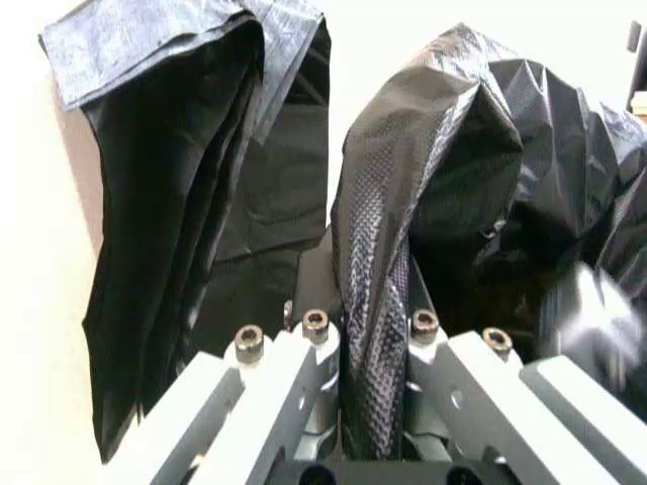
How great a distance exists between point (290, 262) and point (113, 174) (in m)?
0.215

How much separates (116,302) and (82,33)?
0.152 metres

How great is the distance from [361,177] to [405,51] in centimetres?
50.9

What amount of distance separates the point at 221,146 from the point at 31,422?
270 millimetres

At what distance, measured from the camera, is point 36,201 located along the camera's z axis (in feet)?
0.928

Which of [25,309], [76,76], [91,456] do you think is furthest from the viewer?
[91,456]

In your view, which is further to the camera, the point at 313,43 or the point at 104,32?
the point at 313,43

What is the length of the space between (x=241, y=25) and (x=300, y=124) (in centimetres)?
13.8

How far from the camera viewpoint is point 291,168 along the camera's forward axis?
0.383 m

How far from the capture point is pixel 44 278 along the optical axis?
29.5 centimetres

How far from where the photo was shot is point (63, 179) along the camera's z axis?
0.960ft

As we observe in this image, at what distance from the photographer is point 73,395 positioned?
0.327 m

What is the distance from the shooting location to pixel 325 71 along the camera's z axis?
1.195 ft

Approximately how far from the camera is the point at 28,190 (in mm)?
278

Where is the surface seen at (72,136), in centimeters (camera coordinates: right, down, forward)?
(-22.4, -7.4, 29.1)

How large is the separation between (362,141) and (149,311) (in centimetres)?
24.2

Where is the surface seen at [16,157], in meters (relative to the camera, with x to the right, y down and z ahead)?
(-0.253, -0.056, 0.269)

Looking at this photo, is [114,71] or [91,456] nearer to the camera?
[114,71]

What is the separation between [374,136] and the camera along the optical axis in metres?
0.108

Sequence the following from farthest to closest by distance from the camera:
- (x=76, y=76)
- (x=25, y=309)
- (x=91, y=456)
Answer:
(x=91, y=456) → (x=25, y=309) → (x=76, y=76)

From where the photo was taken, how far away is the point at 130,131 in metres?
0.235

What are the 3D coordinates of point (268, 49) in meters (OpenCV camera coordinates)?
(-0.046, -0.127, 0.279)

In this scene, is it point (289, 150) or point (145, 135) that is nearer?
point (145, 135)
